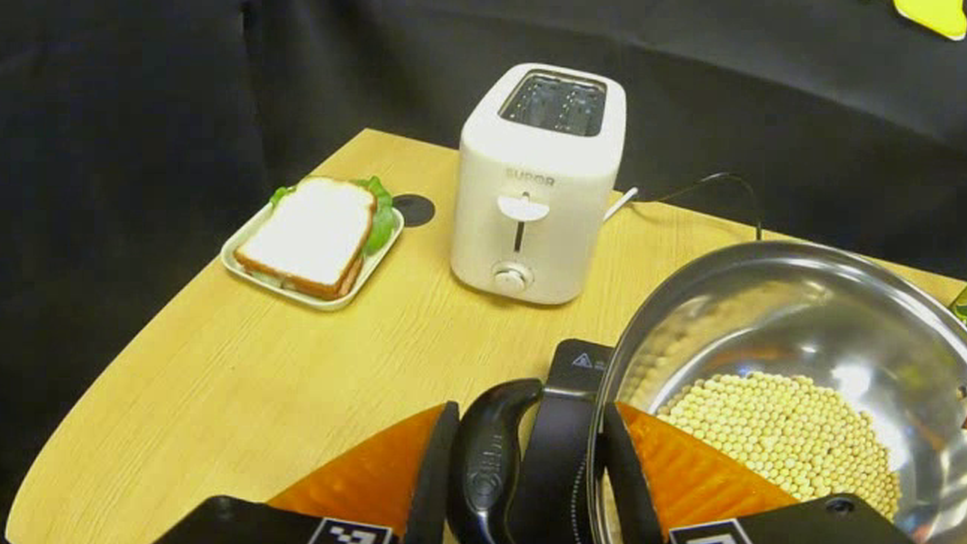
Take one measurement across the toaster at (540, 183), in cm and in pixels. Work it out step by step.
Real size ≈ 11.4 cm
Endpoints: (458, 163), (609, 200)
Size in pixels = √((609 - 458)² + (200 - 163)²) = 155 px
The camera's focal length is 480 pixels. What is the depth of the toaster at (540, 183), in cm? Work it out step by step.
Depth = focal length · real size / size in pixels = 480 · 11.4 / 155 = 35.3 cm
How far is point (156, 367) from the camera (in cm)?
25.9
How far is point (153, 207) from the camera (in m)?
0.508
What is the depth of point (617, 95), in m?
0.449
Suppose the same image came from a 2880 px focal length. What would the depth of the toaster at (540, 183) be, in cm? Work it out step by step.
Depth = focal length · real size / size in pixels = 2880 · 11.4 / 155 = 211.8 cm
